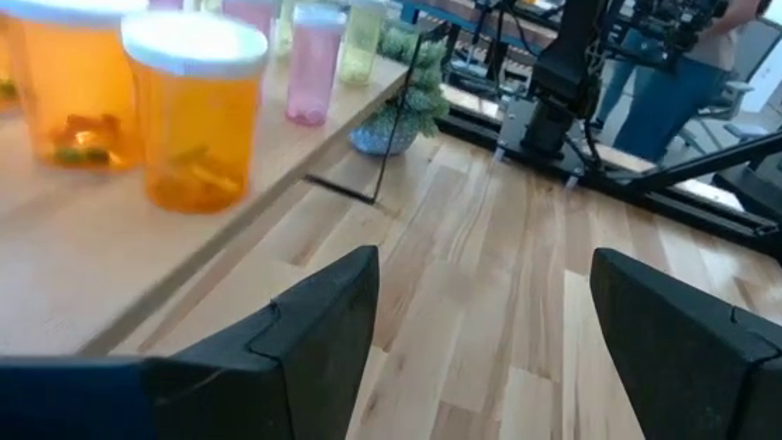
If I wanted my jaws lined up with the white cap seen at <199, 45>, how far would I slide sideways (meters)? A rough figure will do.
left 0.09 metres

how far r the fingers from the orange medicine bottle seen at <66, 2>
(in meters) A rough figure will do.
0.16 metres

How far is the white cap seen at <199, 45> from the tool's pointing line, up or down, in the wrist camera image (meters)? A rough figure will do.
up 0.05 metres

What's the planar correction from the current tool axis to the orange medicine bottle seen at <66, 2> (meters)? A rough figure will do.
left 0.14 metres, up 0.06 metres

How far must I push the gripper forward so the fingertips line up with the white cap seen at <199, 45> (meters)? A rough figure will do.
0.06 metres

